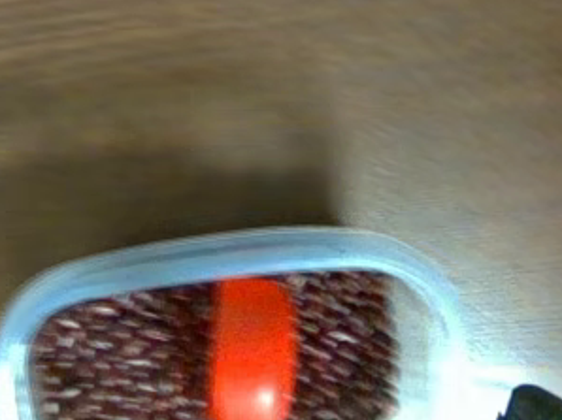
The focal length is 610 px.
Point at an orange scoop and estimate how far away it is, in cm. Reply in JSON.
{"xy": [251, 358], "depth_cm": 20.7}
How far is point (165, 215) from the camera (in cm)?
26.5
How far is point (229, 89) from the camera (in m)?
0.254
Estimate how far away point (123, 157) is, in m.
0.259
